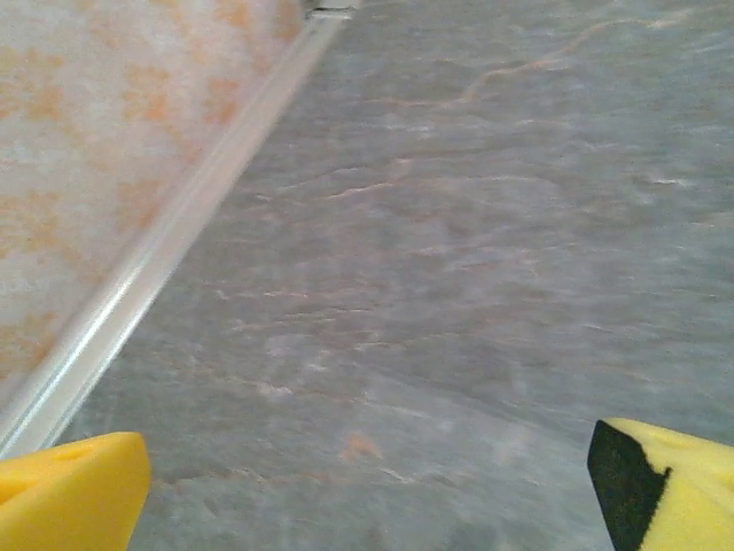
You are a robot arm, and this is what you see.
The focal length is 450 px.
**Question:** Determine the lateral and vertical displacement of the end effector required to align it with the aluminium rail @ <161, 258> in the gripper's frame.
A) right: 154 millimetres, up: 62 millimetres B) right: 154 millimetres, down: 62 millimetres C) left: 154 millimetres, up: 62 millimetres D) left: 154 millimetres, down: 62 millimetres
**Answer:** D

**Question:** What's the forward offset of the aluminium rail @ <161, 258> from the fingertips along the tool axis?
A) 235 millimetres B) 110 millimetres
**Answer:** A

